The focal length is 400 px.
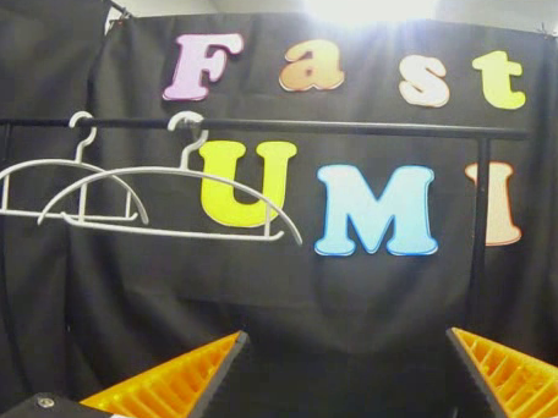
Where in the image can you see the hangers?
(140, 203)

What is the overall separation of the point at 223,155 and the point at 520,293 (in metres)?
1.059

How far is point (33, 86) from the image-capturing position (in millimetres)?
1146

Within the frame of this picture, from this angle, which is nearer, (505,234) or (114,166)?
(505,234)

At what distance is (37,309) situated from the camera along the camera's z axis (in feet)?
3.665

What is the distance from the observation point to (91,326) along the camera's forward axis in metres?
1.270

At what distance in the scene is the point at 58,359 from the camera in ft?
3.813

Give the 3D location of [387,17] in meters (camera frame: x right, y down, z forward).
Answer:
(0.391, -0.819, 1.282)

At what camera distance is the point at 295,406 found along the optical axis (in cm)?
112.3

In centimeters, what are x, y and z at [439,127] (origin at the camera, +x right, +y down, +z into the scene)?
(19.8, -11.2, 44.6)

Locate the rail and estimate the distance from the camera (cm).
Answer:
(252, 126), 52.3 cm

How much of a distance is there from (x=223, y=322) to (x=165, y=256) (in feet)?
0.972

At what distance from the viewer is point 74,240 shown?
1276mm

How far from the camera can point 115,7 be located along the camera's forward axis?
1457 mm

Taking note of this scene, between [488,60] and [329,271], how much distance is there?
39.32 inches

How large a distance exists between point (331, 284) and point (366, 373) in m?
0.347

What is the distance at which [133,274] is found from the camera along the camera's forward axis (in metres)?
1.250
